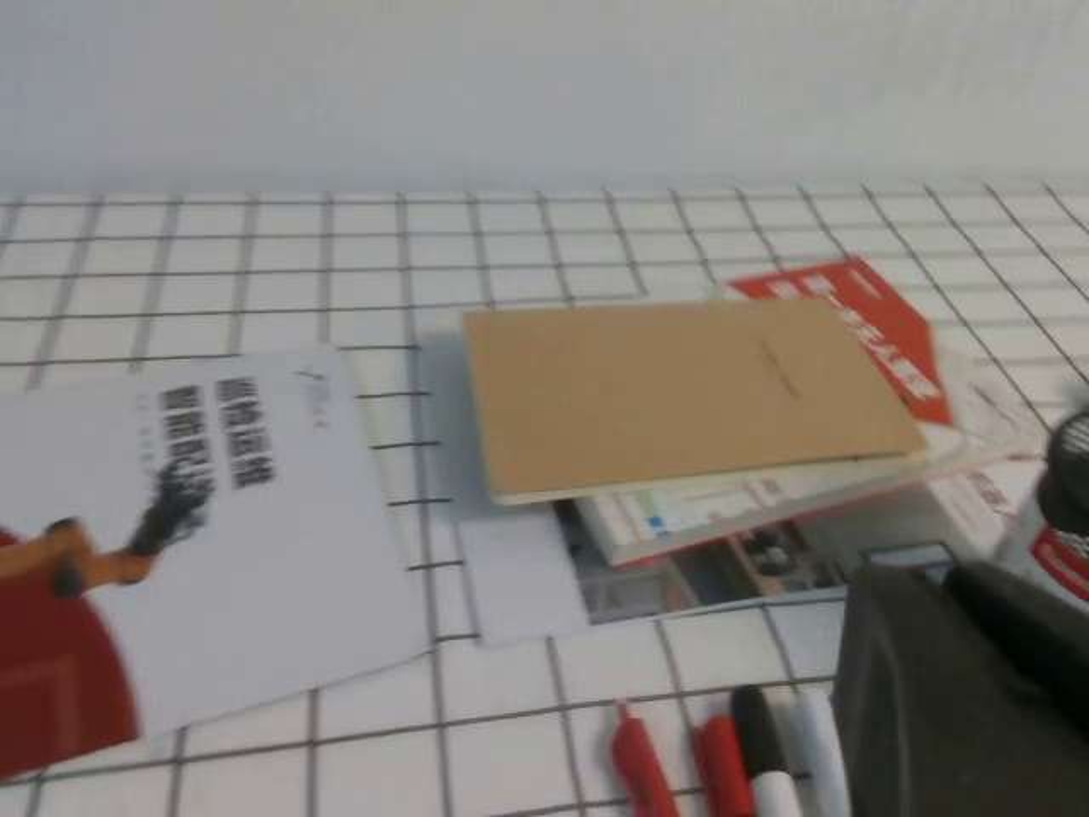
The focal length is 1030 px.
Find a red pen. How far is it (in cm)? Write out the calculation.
Position in the image: (720, 761)
Opposite edges: (699, 775), (742, 764)
Size in pixels = √((742 - 699)² + (775 - 764)²) = 44 px
Actual size ≈ 1.7 cm
Depth = focal length · actual size / size in pixels = 1030 · 1.7 / 44 = 39.8 cm
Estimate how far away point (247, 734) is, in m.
0.386
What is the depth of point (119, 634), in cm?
41.2
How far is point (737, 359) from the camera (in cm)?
53.0
